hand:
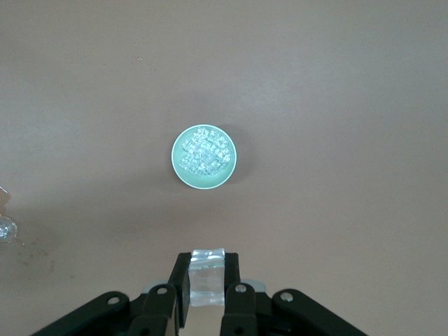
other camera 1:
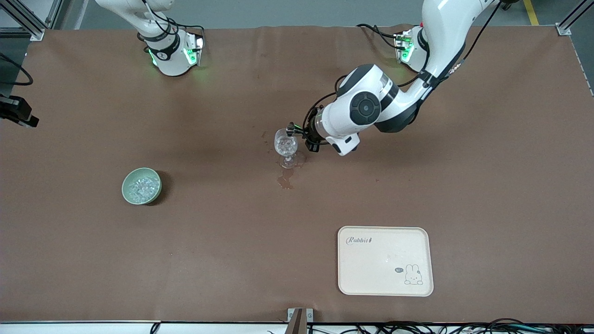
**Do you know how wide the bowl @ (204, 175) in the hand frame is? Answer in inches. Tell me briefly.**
Best guess: 5.3 in.

